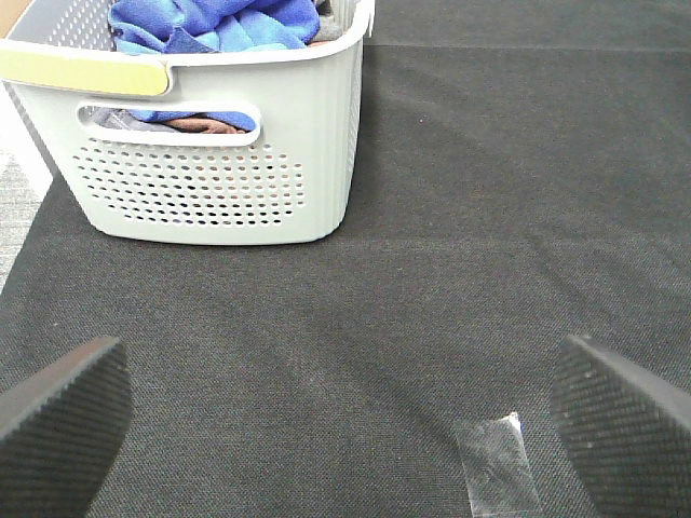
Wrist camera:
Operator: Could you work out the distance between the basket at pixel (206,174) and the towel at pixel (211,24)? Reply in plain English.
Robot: The Euclidean distance from the basket at pixel (206,174) to the towel at pixel (211,24) measures 23.9cm.
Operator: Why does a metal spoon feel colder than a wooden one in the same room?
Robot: Metal conducts heat away from your hand faster than wood does, so it feels colder at the same temperature.
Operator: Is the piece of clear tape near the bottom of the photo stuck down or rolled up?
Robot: The clear tape is stuck down, lying mostly flat.
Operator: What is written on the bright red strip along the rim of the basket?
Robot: The strip on the rim is yellow, not red, and no writing can be seen on it.
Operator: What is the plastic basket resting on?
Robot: The basket is resting on a dark woven cloth surface.
